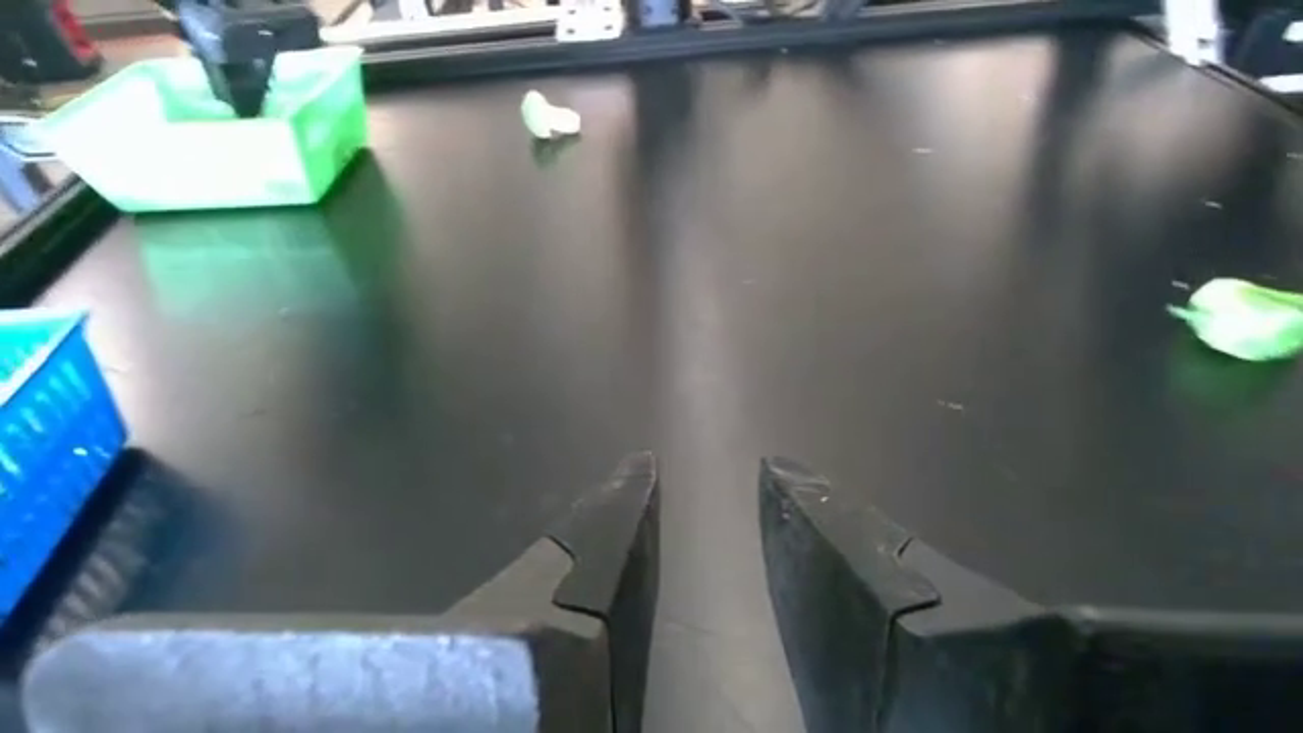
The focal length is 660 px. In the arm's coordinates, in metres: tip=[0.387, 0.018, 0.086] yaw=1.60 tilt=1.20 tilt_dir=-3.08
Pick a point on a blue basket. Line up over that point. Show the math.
Blue basket: at (62, 420)
Spot straight below the gripper: (729, 718)
Offset right in the picture: about -0.218 m
Offset up in the picture: about 0.084 m
Picture right, in the arm's axes = (cos(yaw), sin(yaw)) = (cos(1.60), sin(1.60)) = (-0.029, 1.000)
Picture up, in the arm's axes = (-sin(yaw), cos(yaw)) = (-1.000, -0.029)
Move = offset right * picture right + offset up * picture up = -0.218 * (-0.029, 1.000) + 0.084 * (-1.000, -0.029) = (-0.078, -0.220) m
Target = tip + move = (0.387, 0.018) + (-0.078, -0.220) = (0.309, -0.202) m
Distance to move = sqrt((-0.078)^2 + (-0.220)^2) = 0.233 m
Lined up before moving (within 0.02 m)? 0.233 >= 0.02, so no
